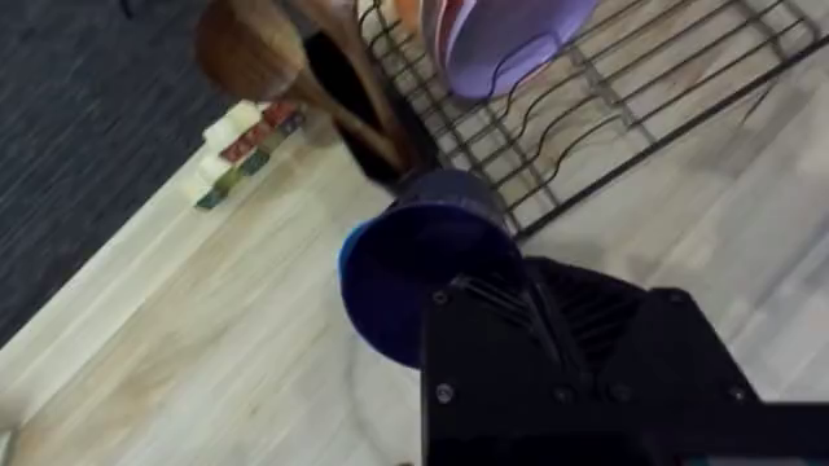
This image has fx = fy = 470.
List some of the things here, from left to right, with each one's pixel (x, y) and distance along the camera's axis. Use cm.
wooden spoon: [250, 49], 34.4 cm
black utensil holder: [330, 66], 42.2 cm
purple bowl: [499, 43], 45.1 cm
black wire dish rack: [640, 75], 48.9 cm

